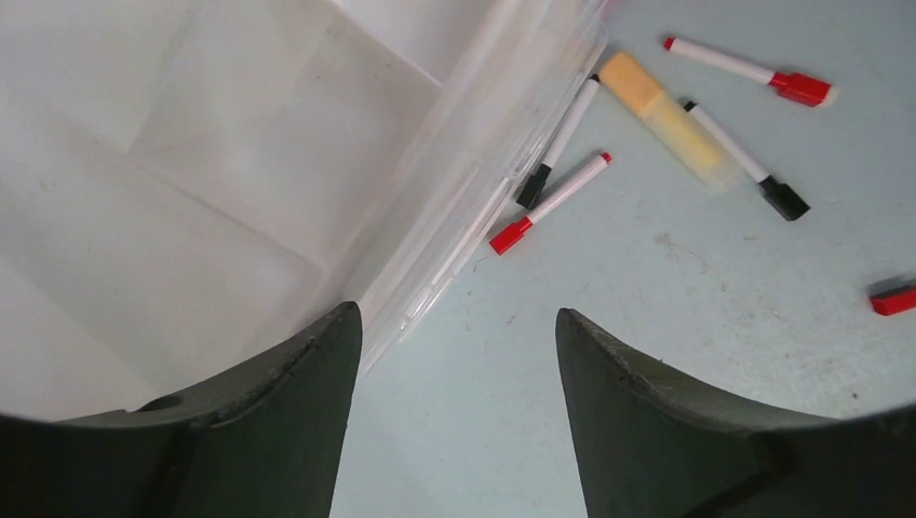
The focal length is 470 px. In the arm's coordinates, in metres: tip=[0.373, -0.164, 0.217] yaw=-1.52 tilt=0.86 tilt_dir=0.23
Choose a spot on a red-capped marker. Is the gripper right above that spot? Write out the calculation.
Red-capped marker: at (510, 236)
Spot straight below the gripper: (513, 272)
Offset right in the picture ≈ -0.002 m
Offset up in the picture ≈ 0.027 m
Picture right, in the arm's axes = (cos(yaw), sin(yaw)) = (cos(-1.52), sin(-1.52)) = (0.051, -0.999)
Picture up, in the arm's axes = (-sin(yaw), cos(yaw)) = (0.999, 0.051)
Move = offset right · picture right + offset up · picture up = -0.002 · (0.051, -0.999) + 0.027 · (0.999, 0.051) = (0.027, 0.003) m
Goal = tip + move = (0.373, -0.164) + (0.027, 0.003) = (0.400, -0.161) m
Distance to move = √(0.027² + 0.003²) = 0.027 m
Lined up (within 0.02 m)? 0.027 ≥ 0.02, so no
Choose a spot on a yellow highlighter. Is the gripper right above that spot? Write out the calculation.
Yellow highlighter: at (695, 146)
Spot straight below the gripper: (513, 272)
Offset right in the picture ≈ 0.123 m
Offset up in the picture ≈ 0.086 m
Picture right, in the arm's axes = (cos(yaw), sin(yaw)) = (cos(-1.52), sin(-1.52)) = (0.051, -0.999)
Picture up, in the arm's axes = (-sin(yaw), cos(yaw)) = (0.999, 0.051)
Move = offset right · picture right + offset up · picture up = 0.123 · (0.051, -0.999) + 0.086 · (0.999, 0.051) = (0.092, -0.118) m
Goal = tip + move = (0.373, -0.164) + (0.092, -0.118) = (0.465, -0.282) m
Distance to move = √(0.092² + (-0.118)²) = 0.150 m
Lined up (within 0.02 m)? 0.150 ≥ 0.02, so no
